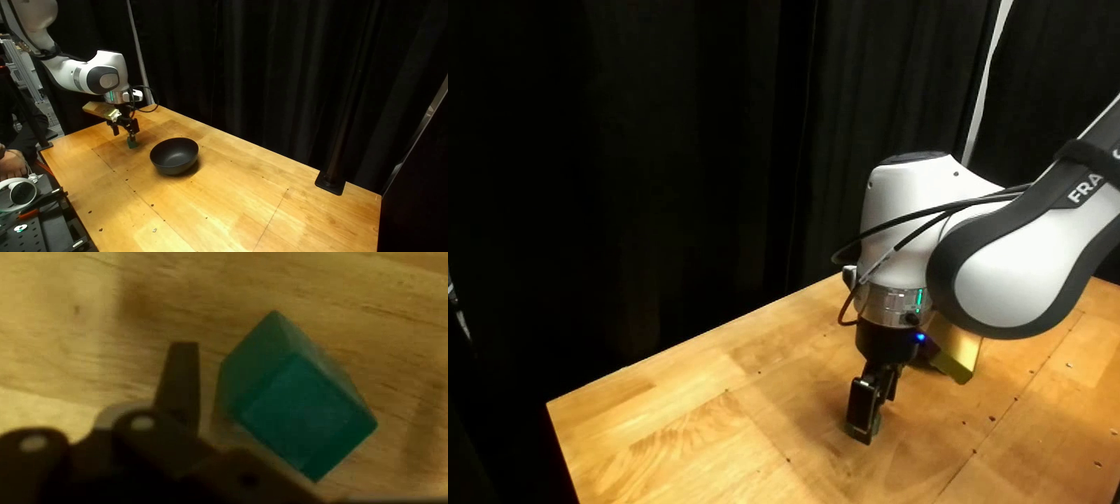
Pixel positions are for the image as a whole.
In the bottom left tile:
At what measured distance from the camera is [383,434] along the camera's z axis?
0.215 meters

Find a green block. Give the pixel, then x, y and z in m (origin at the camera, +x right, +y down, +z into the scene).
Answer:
(297, 409), at (0.020, 0.008, 0.160)

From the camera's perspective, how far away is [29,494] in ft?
0.313

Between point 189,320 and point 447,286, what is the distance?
89 mm

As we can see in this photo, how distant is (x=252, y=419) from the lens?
16.1cm

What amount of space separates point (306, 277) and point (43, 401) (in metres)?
0.099

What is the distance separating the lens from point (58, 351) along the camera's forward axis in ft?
0.659

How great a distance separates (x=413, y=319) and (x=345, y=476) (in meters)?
0.064

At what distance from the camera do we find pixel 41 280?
0.193 m

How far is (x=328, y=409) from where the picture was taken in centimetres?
16.0

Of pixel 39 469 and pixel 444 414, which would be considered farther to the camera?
pixel 444 414

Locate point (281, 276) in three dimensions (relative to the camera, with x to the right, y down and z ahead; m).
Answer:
(0.019, -0.034, 0.194)

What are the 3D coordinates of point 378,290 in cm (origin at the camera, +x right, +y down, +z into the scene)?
(5.3, -3.0, 19.7)

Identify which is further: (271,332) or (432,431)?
(432,431)

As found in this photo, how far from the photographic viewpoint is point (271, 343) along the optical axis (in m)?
0.176

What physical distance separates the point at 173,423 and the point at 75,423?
10.3cm

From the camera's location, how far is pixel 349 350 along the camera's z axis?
20.4 cm
